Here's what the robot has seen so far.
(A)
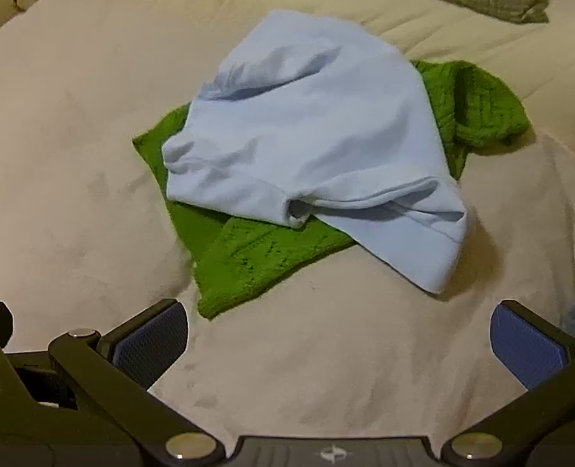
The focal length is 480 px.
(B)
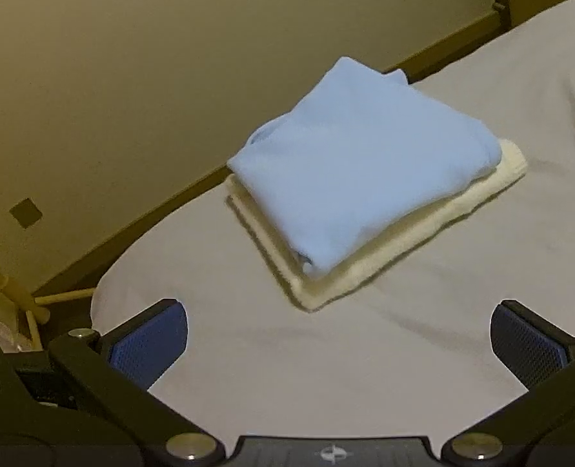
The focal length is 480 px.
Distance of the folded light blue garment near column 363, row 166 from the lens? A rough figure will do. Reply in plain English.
About 521 millimeters.

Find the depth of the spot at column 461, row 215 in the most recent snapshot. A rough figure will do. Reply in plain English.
It's roughly 538 millimeters from the lens.

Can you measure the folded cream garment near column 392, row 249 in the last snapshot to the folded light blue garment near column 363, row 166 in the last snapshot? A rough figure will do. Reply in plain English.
That's roughly 98 millimeters.

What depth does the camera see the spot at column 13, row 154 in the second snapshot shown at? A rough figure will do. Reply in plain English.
That's 1319 millimeters.

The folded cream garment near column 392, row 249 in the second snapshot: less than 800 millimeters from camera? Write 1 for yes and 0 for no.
1

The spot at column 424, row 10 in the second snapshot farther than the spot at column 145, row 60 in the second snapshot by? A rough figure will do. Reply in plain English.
The gap is 298 millimeters.

